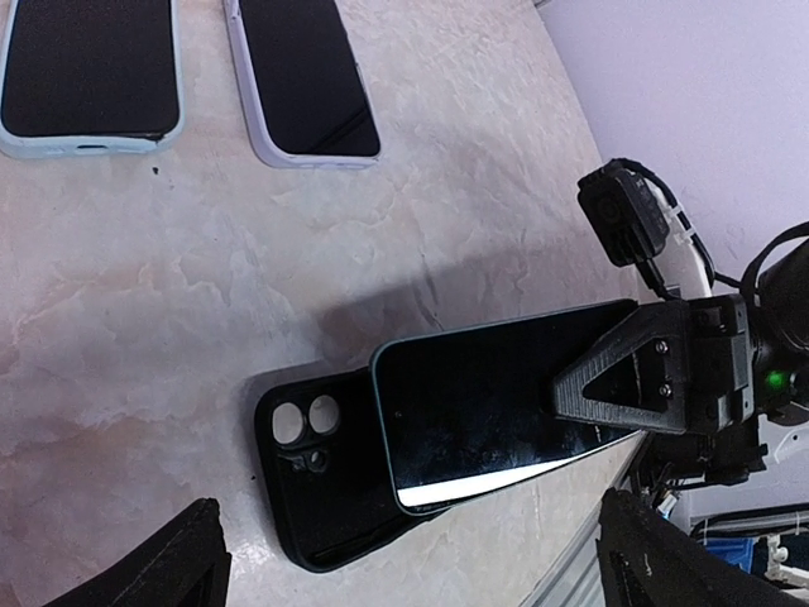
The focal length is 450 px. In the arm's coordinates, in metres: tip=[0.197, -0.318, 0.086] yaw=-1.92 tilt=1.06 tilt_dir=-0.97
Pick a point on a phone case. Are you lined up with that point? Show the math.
Phone case: pixel (73, 144)
Going straight down, the gripper lands at: (254, 496)
Gap right in the picture ≈ -0.089 m
Gap up in the picture ≈ 0.108 m
Picture right, in the arm's axes = (cos(yaw), sin(yaw)) = (cos(-1.92), sin(-1.92)) = (-0.342, -0.940)
Picture up, in the arm's axes = (-sin(yaw), cos(yaw)) = (0.940, -0.342)
Move = gap right * picture right + gap up * picture up = -0.089 * (-0.342, -0.940) + 0.108 * (0.940, -0.342) = (0.132, 0.047) m
Goal = tip + move = (0.197, -0.318) + (0.132, 0.047) = (0.329, -0.271) m
Length of the move = sqrt(0.132^2 + 0.047^2) = 0.140 m
Lined up (within 0.02 m)? 0.140 >= 0.02, so no
